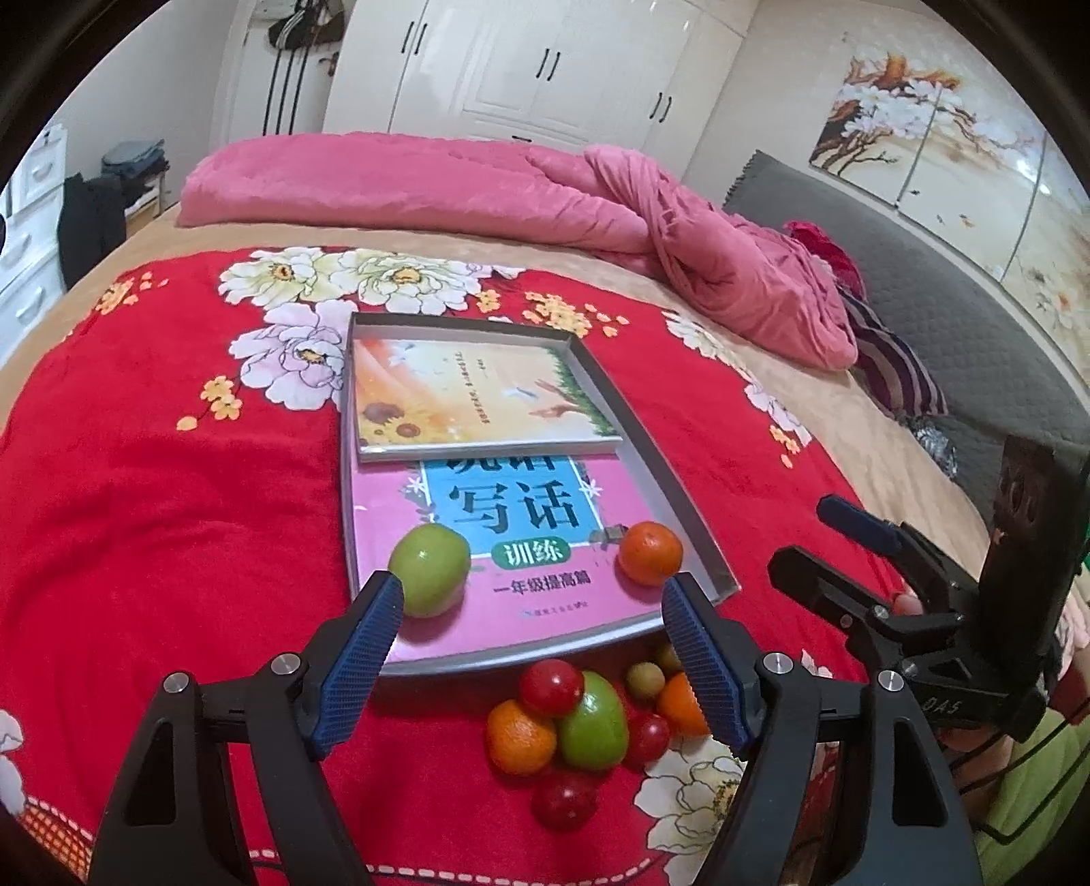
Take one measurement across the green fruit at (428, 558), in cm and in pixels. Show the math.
Physical span ~ 4.3 cm
Edges: (417, 526), (448, 611)
Span in the image = sqrt((448 - 417)**2 + (611 - 526)**2) = 90 px
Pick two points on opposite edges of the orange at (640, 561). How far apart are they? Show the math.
Physical span ~ 4.2 cm
Edges: (623, 579), (672, 530)
Span in the image = sqrt((672 - 623)**2 + (579 - 530)**2) = 69 px
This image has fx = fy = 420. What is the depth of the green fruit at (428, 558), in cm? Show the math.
Depth = focal length * physical span / span in the image = 420 * 4.3 / 90 = 20.1 cm
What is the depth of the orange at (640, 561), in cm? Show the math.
Depth = focal length * physical span / span in the image = 420 * 4.2 / 69 = 25.6 cm
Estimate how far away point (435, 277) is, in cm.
45.4
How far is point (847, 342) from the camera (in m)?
0.739
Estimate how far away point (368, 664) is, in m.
0.087
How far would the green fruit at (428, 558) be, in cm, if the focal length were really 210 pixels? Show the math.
Depth = focal length * physical span / span in the image = 210 * 4.3 / 90 = 10.0 cm
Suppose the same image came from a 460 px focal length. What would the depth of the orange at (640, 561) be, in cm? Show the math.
Depth = focal length * physical span / span in the image = 460 * 4.2 / 69 = 28.0 cm
